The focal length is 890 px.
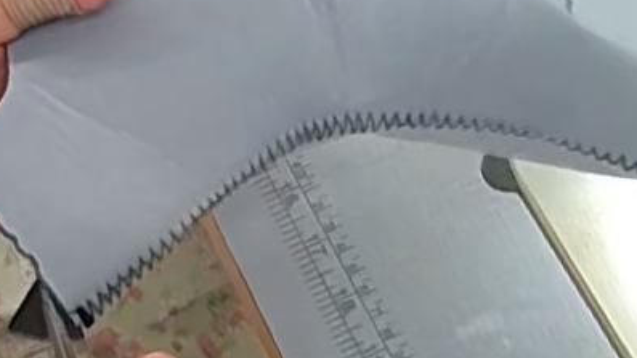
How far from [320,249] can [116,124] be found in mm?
168

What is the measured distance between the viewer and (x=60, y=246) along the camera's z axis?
21.0cm

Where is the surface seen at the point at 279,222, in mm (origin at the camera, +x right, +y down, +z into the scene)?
(-17, 19, 393)

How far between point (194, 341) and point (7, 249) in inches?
5.37

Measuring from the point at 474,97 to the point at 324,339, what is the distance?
0.514 ft

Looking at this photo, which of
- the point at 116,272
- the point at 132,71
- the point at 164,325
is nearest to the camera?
the point at 116,272

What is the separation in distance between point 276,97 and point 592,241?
20.3cm

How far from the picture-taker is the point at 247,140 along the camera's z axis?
9.85 inches

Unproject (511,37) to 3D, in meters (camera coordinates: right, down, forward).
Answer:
(0.052, -0.039, 0.255)

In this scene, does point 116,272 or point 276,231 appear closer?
point 116,272

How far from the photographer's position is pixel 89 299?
210 mm

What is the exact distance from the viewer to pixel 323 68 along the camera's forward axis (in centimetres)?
26.2

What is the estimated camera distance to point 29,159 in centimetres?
21.8

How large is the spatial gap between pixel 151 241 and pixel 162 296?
1.199 ft

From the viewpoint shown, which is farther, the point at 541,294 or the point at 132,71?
the point at 541,294

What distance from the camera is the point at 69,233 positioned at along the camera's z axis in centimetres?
21.4

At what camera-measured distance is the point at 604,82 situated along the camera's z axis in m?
0.252

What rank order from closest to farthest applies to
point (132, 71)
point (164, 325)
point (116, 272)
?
point (116, 272) → point (132, 71) → point (164, 325)

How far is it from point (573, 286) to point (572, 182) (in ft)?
0.146

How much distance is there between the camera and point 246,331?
600mm

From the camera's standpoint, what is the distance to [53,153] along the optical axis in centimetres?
22.4

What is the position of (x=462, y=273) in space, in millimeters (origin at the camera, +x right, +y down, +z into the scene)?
(60, 40, 397)

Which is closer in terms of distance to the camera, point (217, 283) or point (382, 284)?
point (382, 284)
